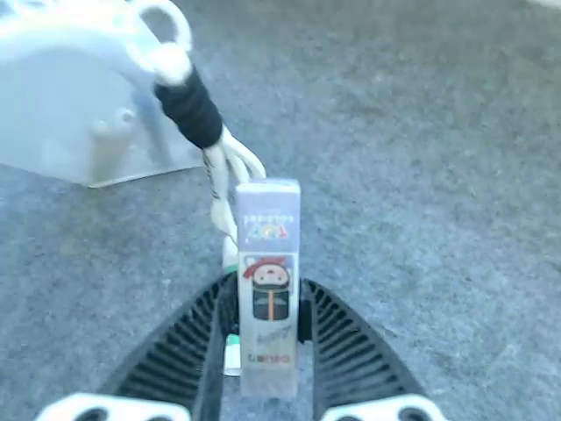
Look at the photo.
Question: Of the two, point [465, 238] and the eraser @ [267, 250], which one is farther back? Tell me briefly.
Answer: As for point [465, 238] and the eraser @ [267, 250], the farther away is point [465, 238].

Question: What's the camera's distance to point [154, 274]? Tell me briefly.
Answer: In this image, the depth of point [154, 274] is roughly 26.6 centimeters.

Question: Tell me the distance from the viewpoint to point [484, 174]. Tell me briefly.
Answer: Point [484, 174] sits 26.8 centimeters from the camera.

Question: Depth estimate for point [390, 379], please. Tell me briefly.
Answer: Point [390, 379] appears at a camera distance of 8.4 centimeters.

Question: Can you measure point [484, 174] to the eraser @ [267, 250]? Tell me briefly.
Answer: Point [484, 174] and the eraser @ [267, 250] sit about 21.3 centimeters from each other.

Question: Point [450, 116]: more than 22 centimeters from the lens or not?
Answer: yes

